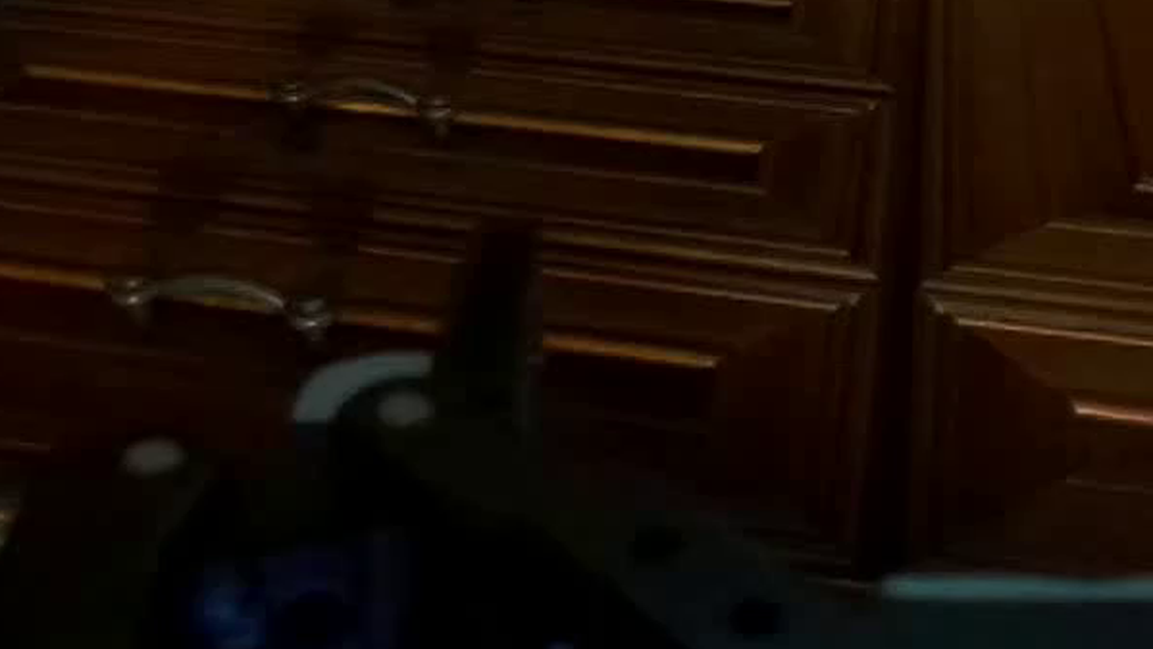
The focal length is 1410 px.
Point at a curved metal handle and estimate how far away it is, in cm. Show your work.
Position in the image: (297, 93)
Edge pixels: (270, 87), (454, 116)
Size in pixels = sqrt((454 - 270)**2 + (116 - 87)**2) = 186 px
Real size ~ 9.9 cm
Distance from the camera = focal length * real size / size in pixels = 1410 * 9.9 / 186 = 75.0 cm
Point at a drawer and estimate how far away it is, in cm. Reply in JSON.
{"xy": [195, 118], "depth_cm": 70.9}
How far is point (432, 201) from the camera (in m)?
0.644
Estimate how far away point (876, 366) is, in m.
0.555
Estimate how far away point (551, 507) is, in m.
0.096
